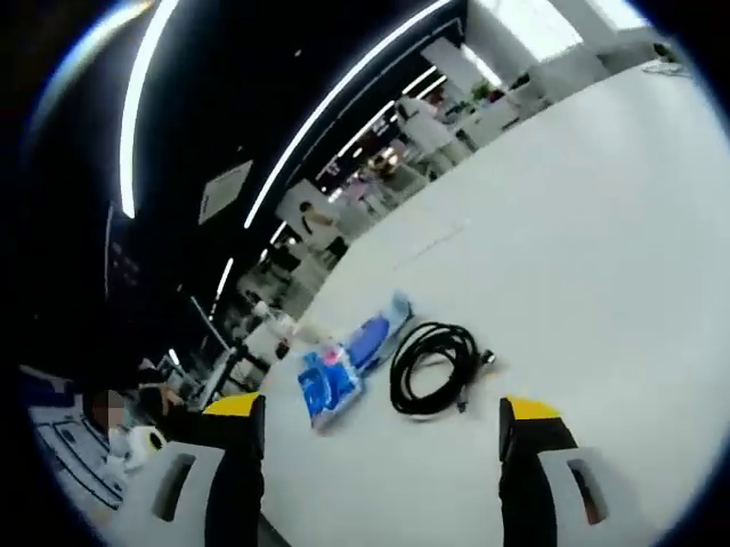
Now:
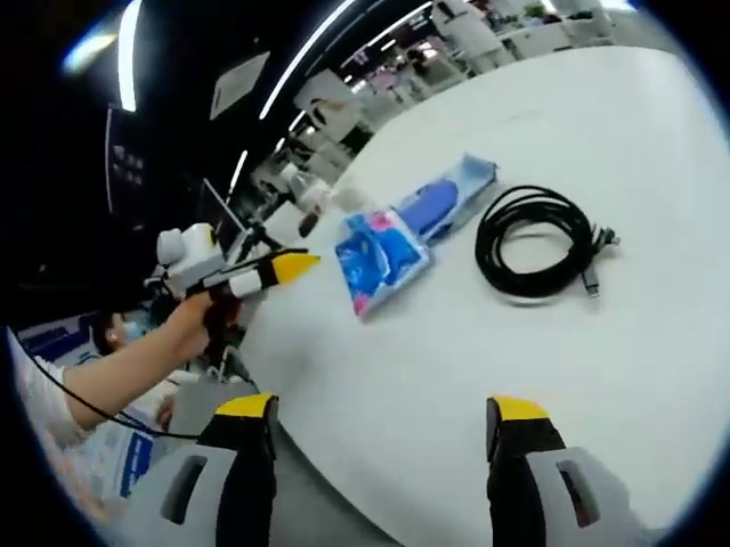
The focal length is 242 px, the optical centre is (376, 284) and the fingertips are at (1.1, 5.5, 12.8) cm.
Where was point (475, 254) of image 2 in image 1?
[390, 385]
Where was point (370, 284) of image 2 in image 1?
[319, 408]
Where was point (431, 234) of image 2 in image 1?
[364, 367]
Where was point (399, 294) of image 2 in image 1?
[340, 416]
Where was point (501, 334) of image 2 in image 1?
[403, 443]
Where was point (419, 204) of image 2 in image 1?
[361, 339]
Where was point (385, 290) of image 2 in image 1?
[327, 413]
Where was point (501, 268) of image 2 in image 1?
[406, 395]
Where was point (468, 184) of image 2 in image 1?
[395, 320]
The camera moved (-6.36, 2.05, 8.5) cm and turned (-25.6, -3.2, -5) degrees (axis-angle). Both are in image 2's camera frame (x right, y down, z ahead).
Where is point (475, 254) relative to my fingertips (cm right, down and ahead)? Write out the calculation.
In image 1: (390, 385)
Lens distortion: too large to triangulate
Depth by eye ~ 20.5 cm
Right of the camera ~ 8.9 cm
Down from the camera ~ -2.7 cm
Offset = (right, down, depth) - fingertips = (8.9, -2.7, 20.5) - (1.1, 5.5, 12.8) = (7.8, -8.2, 7.7) cm
Between the fingers? no
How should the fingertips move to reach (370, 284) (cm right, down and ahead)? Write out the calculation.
In image 1: (319, 408)
Lens distortion: too large to triangulate
Depth by eye ~ 27.5 cm
Right of the camera = (x - centre x) * depth / focal length = (370 - 376) * 27.5 / 242 = -0.7 cm
Down from the camera = (y - centre y) * depth / focal length = (284 - 284) * 27.5 / 242 = 0.0 cm
Offset = (right, down, depth) - fingertips = (-0.7, 0.0, 27.5) - (1.1, 5.5, 12.8) = (-1.8, -5.5, 14.7) cm
Between the fingers? no
